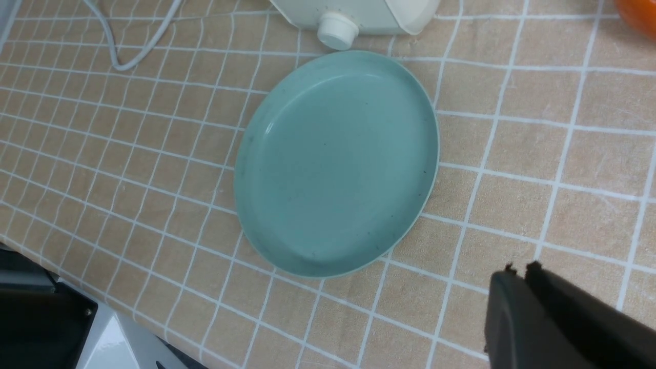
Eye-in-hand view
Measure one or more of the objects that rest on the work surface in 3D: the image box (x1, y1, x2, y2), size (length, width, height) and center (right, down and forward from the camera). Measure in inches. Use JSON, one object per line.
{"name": "teal plate", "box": [234, 51, 439, 277], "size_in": [7.3, 7.0, 0.6], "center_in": [0.0, -0.7, 15.1]}

